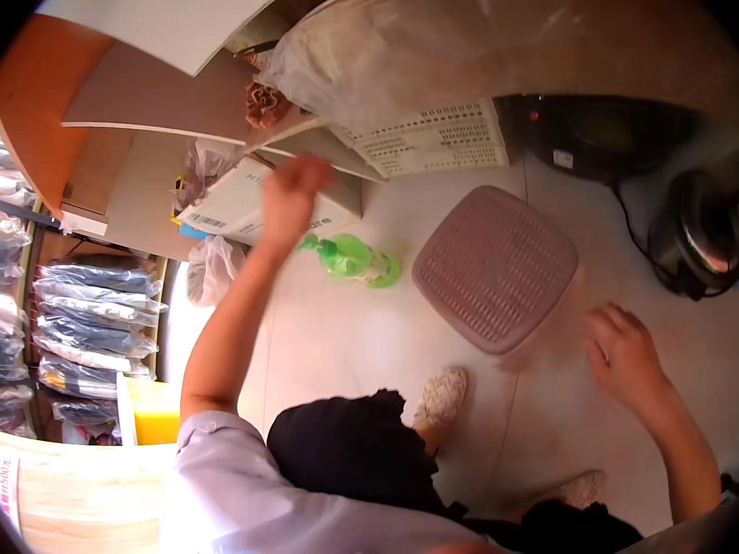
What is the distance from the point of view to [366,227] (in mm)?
842

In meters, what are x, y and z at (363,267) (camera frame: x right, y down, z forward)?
(-0.014, -0.021, 0.640)

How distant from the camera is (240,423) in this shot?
9.38 inches

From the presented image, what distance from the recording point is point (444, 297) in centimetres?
40.7

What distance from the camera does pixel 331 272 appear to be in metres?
0.631

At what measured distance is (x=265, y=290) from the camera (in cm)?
30.2

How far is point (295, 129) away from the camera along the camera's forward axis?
340 millimetres

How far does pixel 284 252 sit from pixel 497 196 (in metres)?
0.319

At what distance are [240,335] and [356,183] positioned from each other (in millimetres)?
699

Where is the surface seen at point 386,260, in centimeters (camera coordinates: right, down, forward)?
(4.1, -3.8, 67.6)

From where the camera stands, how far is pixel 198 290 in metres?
0.906

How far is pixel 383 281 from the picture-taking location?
0.694 meters

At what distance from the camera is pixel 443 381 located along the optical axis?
1.855ft

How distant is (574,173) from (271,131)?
63.1cm

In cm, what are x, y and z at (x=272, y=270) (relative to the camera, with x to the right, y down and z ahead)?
(-10.6, -0.8, 29.6)
